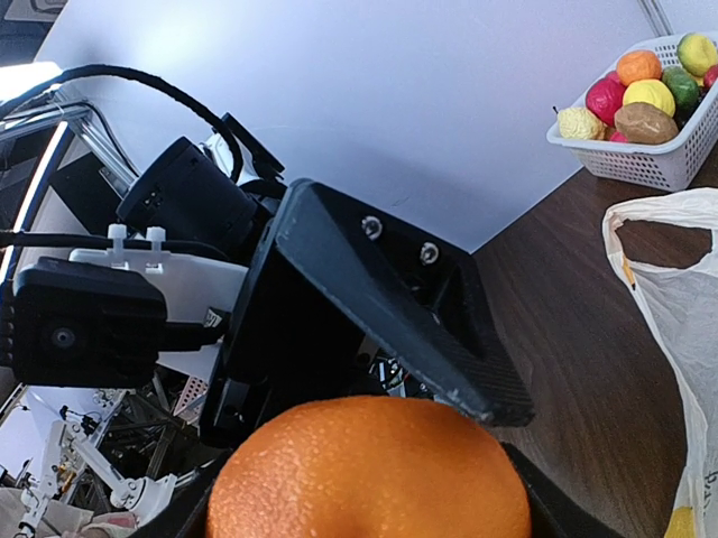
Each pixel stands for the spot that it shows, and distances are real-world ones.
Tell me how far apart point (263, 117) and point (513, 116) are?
1.444 feet

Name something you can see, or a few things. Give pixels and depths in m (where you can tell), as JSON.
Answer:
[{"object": "yellow fruit", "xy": [680, 525]}, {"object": "cream bag", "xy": [673, 314], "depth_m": 0.209}]

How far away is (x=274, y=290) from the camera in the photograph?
4.53 inches

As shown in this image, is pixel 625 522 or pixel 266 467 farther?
pixel 625 522

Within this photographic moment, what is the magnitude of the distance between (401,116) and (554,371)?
46.3 centimetres

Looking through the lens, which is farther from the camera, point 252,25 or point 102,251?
point 252,25

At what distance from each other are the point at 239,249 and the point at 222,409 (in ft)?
0.278

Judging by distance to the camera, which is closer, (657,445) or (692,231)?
(657,445)

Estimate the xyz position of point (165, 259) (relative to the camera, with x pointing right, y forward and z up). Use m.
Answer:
(-0.068, 0.118, 0.002)

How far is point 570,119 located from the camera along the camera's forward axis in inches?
19.31

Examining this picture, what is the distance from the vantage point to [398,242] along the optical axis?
111mm

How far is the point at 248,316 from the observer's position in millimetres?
114

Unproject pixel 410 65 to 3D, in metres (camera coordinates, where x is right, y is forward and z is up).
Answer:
(0.076, 0.570, 0.334)

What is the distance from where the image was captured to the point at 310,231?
92mm

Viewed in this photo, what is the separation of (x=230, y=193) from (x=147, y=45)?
579mm

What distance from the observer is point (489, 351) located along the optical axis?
74 mm

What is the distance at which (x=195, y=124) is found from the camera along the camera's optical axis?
598mm

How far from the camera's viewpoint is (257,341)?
0.119 meters
